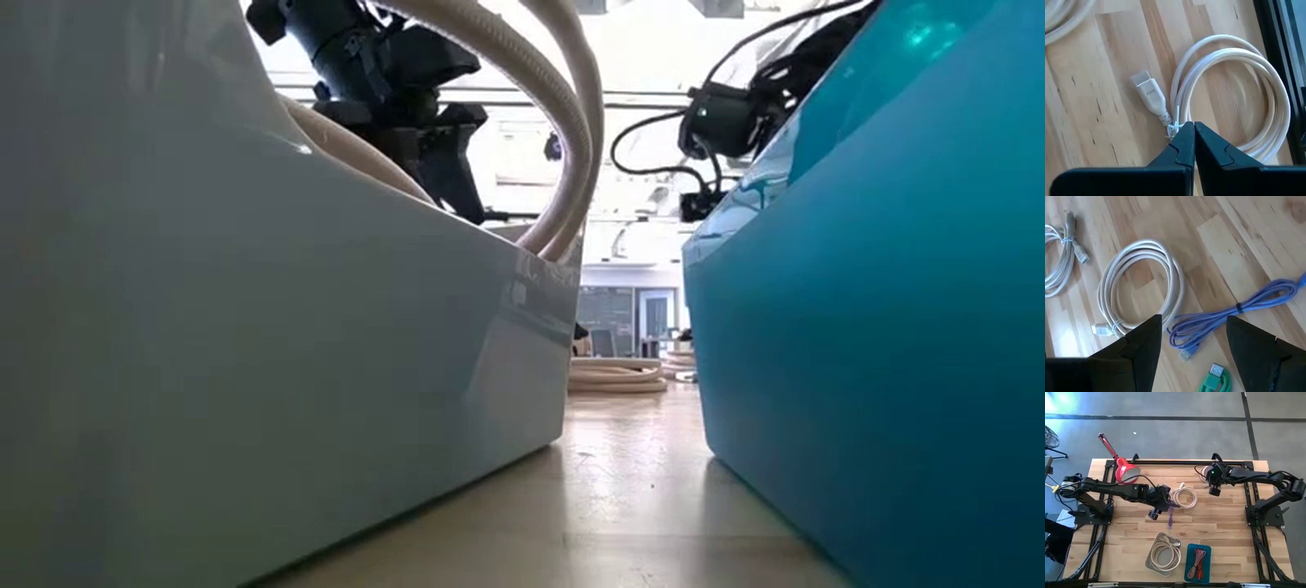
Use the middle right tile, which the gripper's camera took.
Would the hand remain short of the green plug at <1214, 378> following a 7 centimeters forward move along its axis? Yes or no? no
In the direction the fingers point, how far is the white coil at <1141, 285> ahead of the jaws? about 17 centimeters
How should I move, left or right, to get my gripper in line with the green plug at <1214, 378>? right
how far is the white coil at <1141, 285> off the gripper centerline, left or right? left by 7 centimeters
